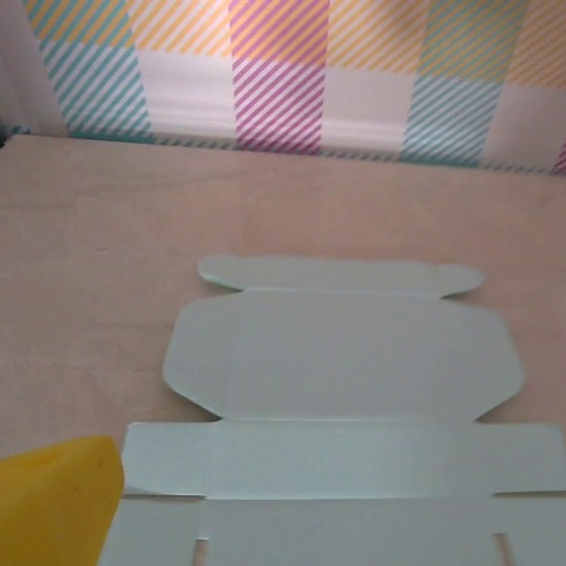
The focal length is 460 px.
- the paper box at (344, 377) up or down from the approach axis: Down.
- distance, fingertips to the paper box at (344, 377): 196 millimeters.
